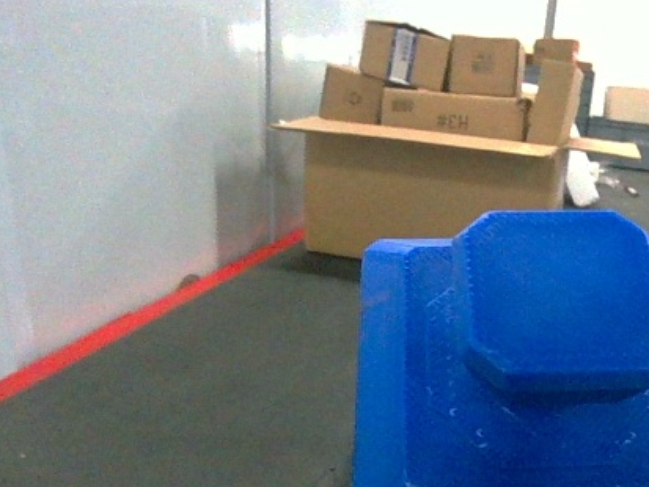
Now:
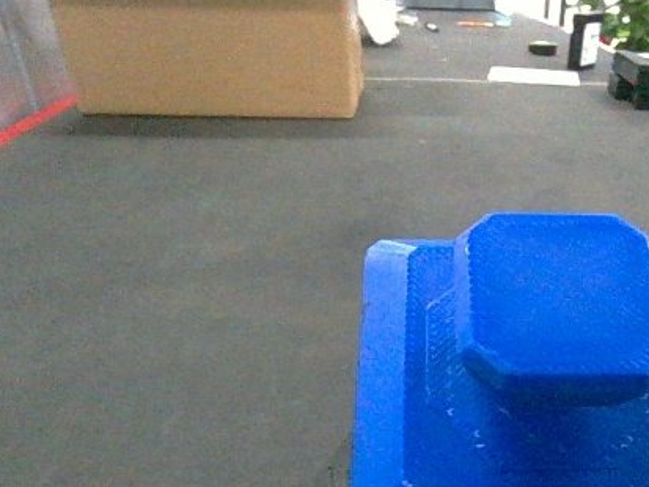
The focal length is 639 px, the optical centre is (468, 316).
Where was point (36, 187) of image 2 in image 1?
[253, 324]
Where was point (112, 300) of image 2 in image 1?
[284, 465]
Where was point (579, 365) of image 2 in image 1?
moved
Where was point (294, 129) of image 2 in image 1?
hidden
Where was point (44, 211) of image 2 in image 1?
[253, 350]
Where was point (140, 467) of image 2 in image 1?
out of view
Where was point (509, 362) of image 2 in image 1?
moved
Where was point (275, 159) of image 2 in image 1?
hidden
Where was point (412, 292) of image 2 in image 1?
moved
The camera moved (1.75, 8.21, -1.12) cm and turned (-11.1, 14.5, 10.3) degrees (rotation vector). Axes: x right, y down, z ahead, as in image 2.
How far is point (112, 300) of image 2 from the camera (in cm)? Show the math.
In image 1: (284, 465)
Lens distortion: small
Corrected for the turn = (284, 465) rotated by (11.1, -14.5, -10.3) degrees = (123, 395)
Disparity in y = 395 - 300 = 95 px
Pixels from centre = 395 - 316 = 79 px
Depth = (focal length × move down - pixels from centre × move ahead) / disparity = (639 × 8.21 - 79 × (-1.12)) / 95 = (5246.19 - (-88.48)) / 95 = 5334.67 / 95 = 56.2 cm
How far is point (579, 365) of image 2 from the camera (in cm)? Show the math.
In image 1: it moved, so can't triangulate
Depth ≈ 6.6 cm
